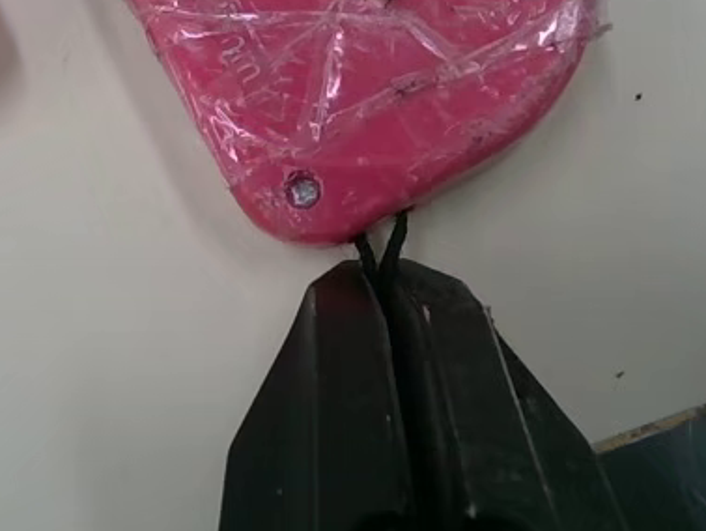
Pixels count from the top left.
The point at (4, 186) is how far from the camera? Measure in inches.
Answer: Approximately 4.1 in
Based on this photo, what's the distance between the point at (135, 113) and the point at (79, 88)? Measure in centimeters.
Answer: Approximately 1.0 cm
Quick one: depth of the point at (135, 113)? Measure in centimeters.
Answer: Approximately 10.5 cm
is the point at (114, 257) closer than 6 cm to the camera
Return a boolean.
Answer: False
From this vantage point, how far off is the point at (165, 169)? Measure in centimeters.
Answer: Approximately 10.4 cm
